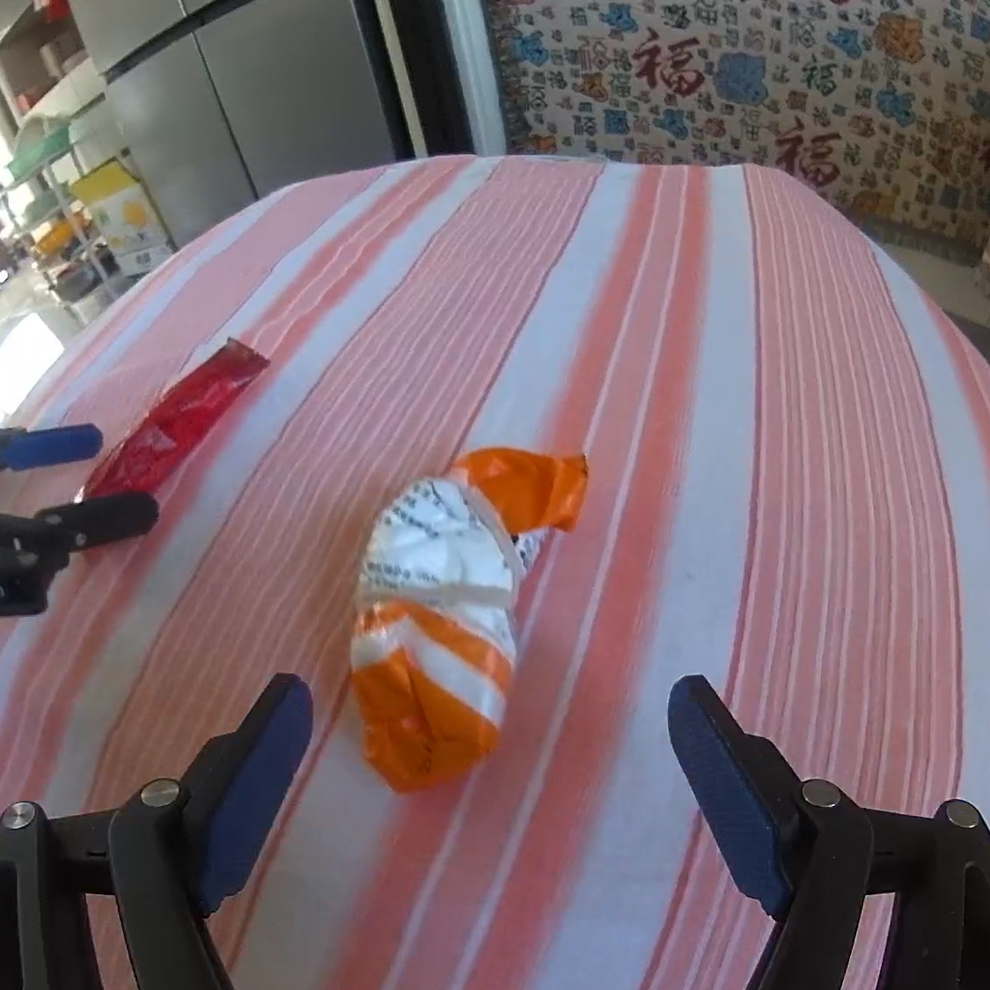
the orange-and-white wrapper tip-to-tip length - 97 mm
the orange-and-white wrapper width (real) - 43 mm
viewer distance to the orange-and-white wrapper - 138 mm
